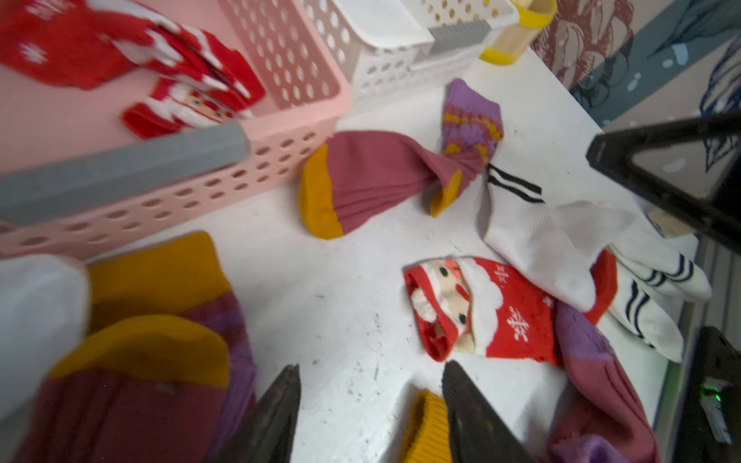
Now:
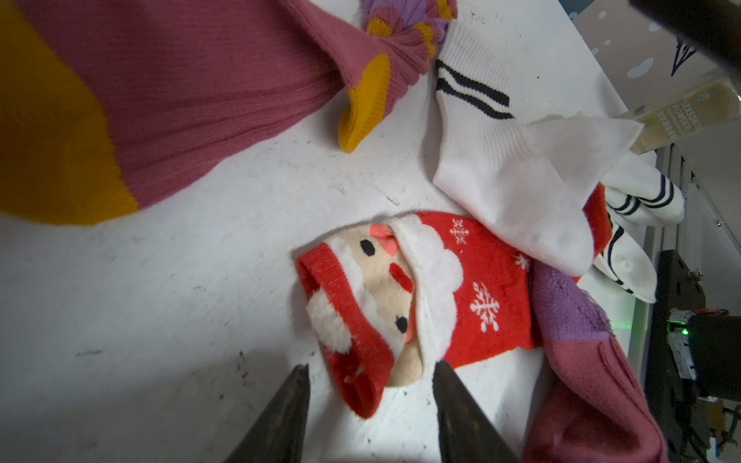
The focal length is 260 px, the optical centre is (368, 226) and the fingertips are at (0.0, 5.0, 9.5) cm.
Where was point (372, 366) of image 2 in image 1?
[447, 334]
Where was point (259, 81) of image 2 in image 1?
[396, 180]
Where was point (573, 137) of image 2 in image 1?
[586, 219]
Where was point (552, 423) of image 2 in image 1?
[572, 424]
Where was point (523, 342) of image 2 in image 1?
[547, 354]
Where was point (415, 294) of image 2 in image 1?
[471, 303]
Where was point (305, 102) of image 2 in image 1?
[413, 190]
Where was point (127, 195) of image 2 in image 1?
[340, 228]
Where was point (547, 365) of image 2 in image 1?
[569, 380]
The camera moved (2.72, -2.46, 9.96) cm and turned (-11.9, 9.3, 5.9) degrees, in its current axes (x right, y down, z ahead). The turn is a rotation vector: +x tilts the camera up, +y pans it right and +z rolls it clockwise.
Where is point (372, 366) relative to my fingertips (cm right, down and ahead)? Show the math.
Match in image 1: (447, 334)
Lens distortion: small
Without the rotation = (447, 334) rotated by (11.9, -9.3, -5.9) degrees = (406, 267)
Parallax in y = 267 - 366 = -99 px
Pixels from centre = 267 - 226 = 41 px
Depth = (focal length × move down - pixels from centre × move ahead) / parallax = (260 × (-2.46) - 41 × 9.96) / (-99) = (-639.6 - 408.36) / (-99) = -1047.96 / (-99) = 10.6 cm
Right of the camera ≈ 0.2 cm
Down from the camera ≈ 5.4 cm
From the fingertips = (right, down, depth) - fingertips = (0.2, 5.4, 10.6) - (0.0, 5.0, 9.5) = (0.2, 0.4, 1.1) cm
Between the fingers? maybe
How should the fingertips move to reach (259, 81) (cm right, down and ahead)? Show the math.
Match in image 1: (396, 180)
Lens distortion: small
Without the rotation = (396, 180) rotated by (11.9, -9.3, -5.9) degrees = (346, 121)
Parallax in x = 346 - 259 = 87 px
Pixels from centre = 346 - 368 = -22 px
Depth = (focal length × move right - pixels from centre × move ahead) / parallax = (260 × 2.72 - (-22) × 9.96) / 87 = (707.2 - (-219.12)) / 87 = 926.32 / 87 = 10.6 cm
Right of the camera ≈ -4.5 cm
Down from the camera ≈ -5.5 cm
From the fingertips = (right, down, depth) - fingertips = (-4.5, -5.5, 10.6) - (0.0, 5.0, 9.5) = (-4.5, -10.5, 1.1) cm
Between the fingers? no
